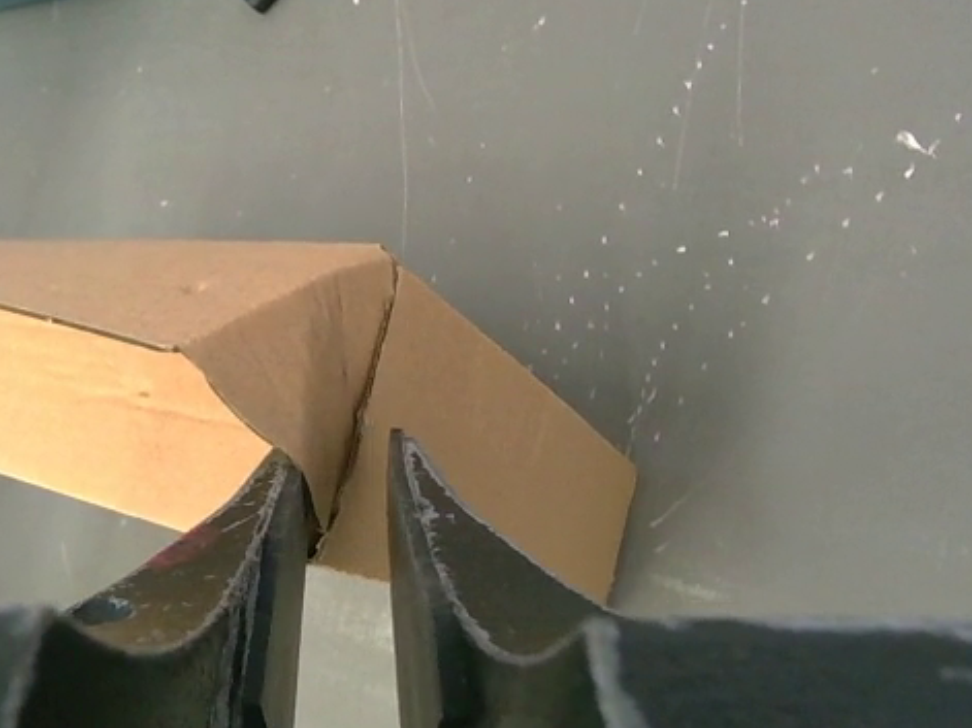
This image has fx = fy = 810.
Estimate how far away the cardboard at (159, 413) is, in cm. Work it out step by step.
True span ≈ 6.9 cm
Edge pixels: (134, 516), (202, 242)
Span in the image = √((202 − 134)² + (516 − 242)²) = 282 px
Depth = focal length × true span / span in the image = 810 × 6.9 / 282 = 19.8 cm
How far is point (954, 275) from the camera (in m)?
0.258
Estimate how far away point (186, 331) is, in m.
0.128
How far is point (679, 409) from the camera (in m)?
0.296
